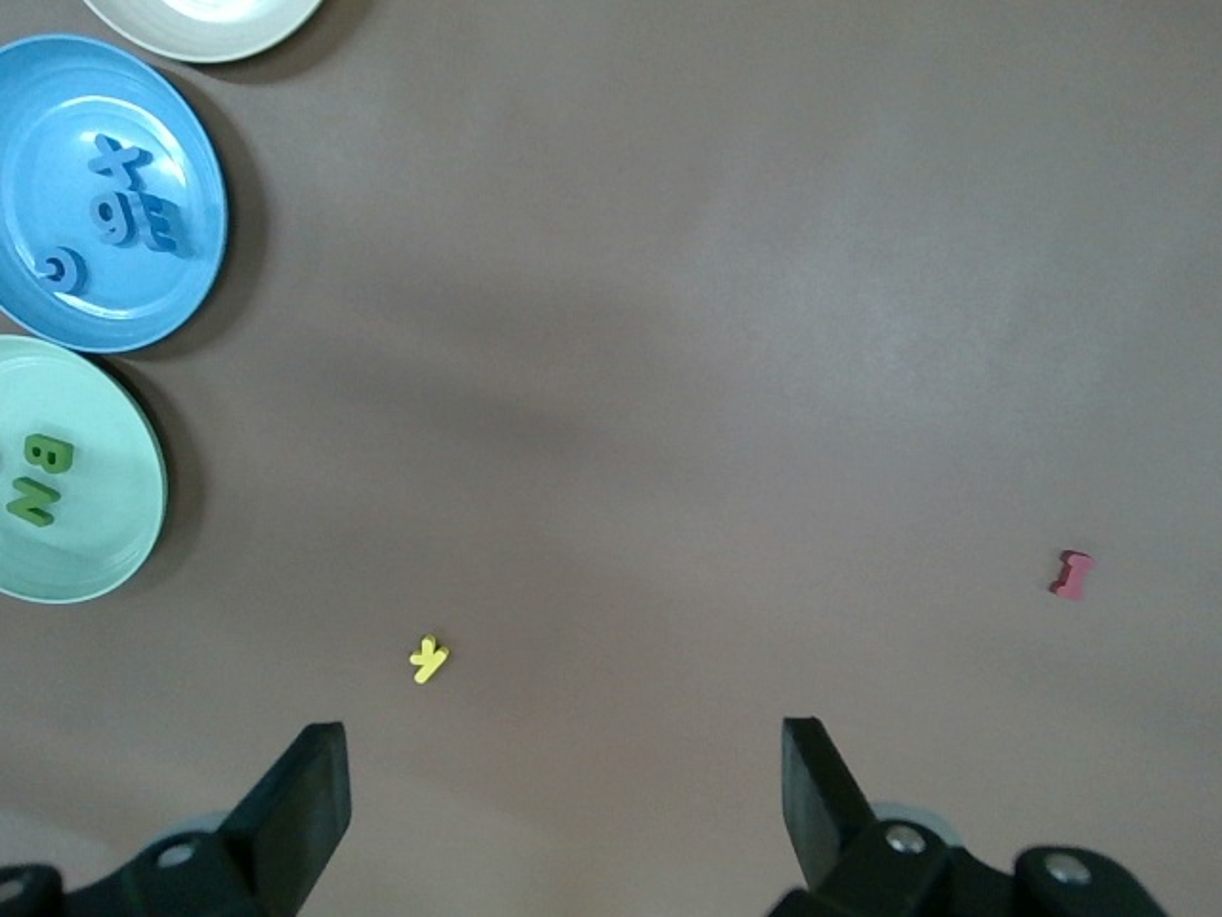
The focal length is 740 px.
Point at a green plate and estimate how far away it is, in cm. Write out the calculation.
Pixel: (83, 469)
Endpoints: (84, 360), (84, 598)
Size in pixels = 598 - 360 = 238 px
Actual size ≈ 17.9 cm
Depth = focal length * actual size / size in pixels = 740 * 17.9 / 238 = 55.7 cm
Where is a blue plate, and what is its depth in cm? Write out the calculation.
Pixel: (111, 186)
Endpoints: (113, 48), (113, 352)
Size in pixels = 352 - 48 = 304 px
Actual size ≈ 19.3 cm
Depth = focal length * actual size / size in pixels = 740 * 19.3 / 304 = 47.0 cm
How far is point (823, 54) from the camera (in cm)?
44.9
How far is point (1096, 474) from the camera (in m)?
0.488
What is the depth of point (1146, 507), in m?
0.490
